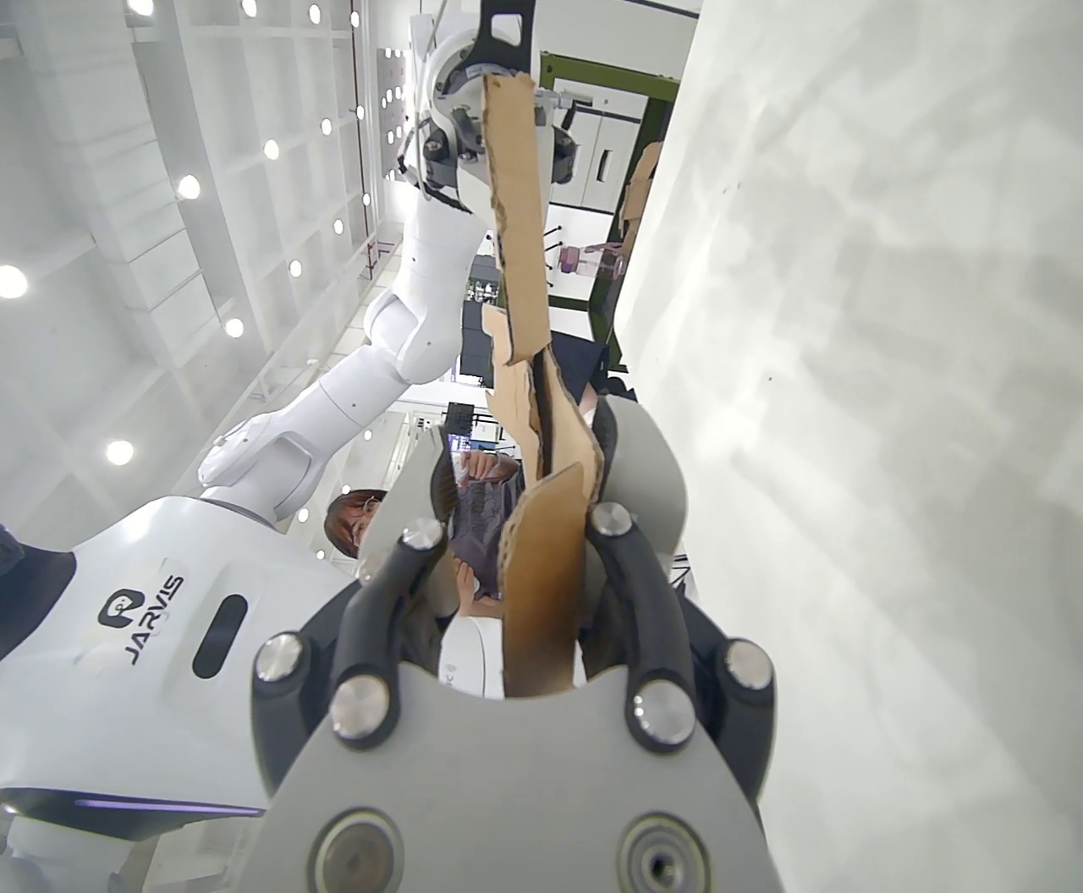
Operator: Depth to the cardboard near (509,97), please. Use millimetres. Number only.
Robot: 99
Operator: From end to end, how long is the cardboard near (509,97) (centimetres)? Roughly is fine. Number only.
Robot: 7
